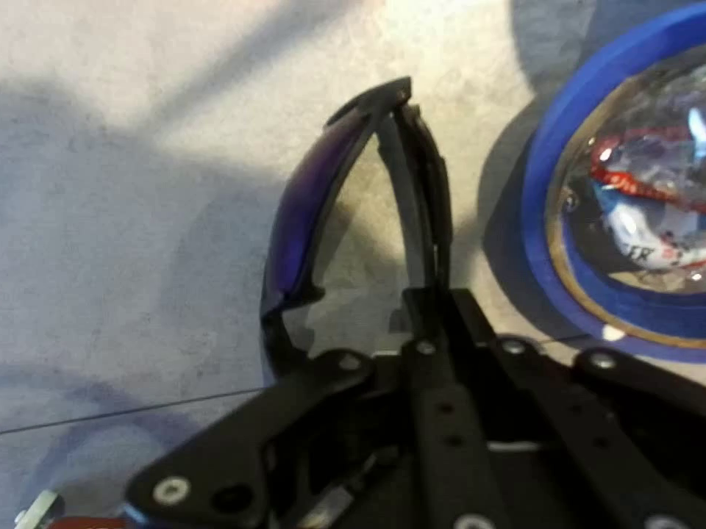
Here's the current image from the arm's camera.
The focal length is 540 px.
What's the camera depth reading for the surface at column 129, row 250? As far as I can tell, the surface at column 129, row 250 is 170 millimeters from the camera.
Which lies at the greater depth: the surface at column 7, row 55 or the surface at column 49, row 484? When the surface at column 7, row 55 and the surface at column 49, row 484 are compared by camera distance, the farther is the surface at column 49, row 484.
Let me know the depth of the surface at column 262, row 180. Seen from the camera, the surface at column 262, row 180 lies at a depth of 168 millimeters.
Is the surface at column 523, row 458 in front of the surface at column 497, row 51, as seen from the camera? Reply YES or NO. YES.
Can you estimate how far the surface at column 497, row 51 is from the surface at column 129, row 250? The distance from the surface at column 129, row 250 to the surface at column 497, row 51 is 129 millimeters.
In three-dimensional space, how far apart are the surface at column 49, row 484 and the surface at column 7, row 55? Straight-line distance, the surface at column 49, row 484 to the surface at column 7, row 55: 141 millimeters.
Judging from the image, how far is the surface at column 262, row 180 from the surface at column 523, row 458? The segment joining the surface at column 262, row 180 and the surface at column 523, row 458 has a length of 111 millimeters.
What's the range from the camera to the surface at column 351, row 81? The photo places the surface at column 351, row 81 at a depth of 163 millimeters.
